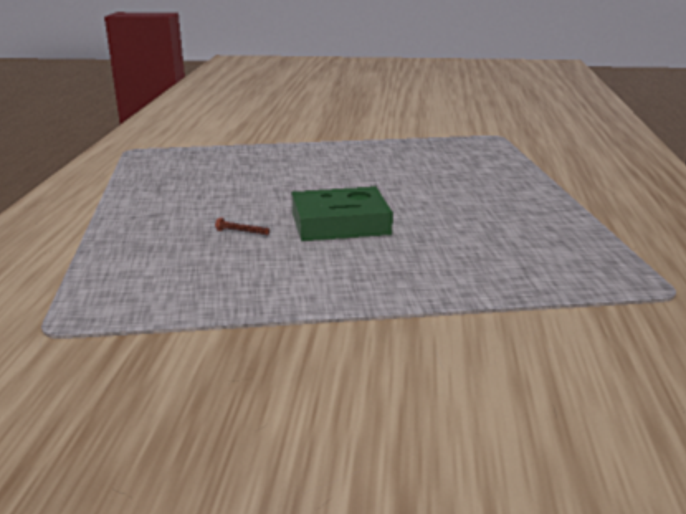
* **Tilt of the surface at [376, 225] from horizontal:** 90 degrees
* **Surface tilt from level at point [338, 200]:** 0 degrees
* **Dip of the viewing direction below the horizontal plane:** 25 degrees
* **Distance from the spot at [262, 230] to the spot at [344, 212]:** 6 cm
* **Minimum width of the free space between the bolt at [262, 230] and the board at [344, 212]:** 2 cm
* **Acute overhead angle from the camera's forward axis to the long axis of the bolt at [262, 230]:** 70 degrees
